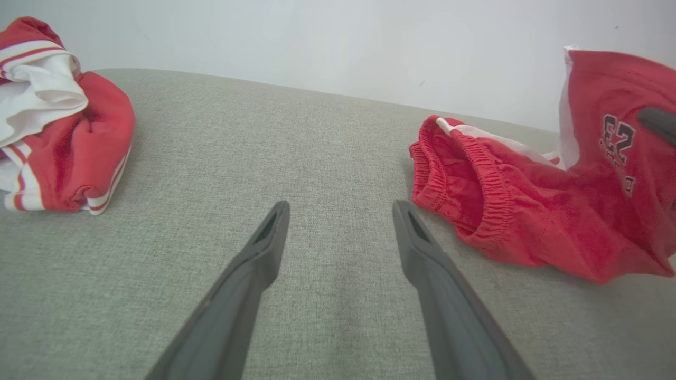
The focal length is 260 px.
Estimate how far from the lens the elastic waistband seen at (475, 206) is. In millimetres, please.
191 millimetres
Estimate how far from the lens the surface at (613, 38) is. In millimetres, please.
521 millimetres
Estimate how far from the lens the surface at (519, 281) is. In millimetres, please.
187 millimetres
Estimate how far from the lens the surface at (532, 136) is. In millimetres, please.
407 millimetres
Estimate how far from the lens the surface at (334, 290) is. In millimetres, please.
158 millimetres
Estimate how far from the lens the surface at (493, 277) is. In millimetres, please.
184 millimetres
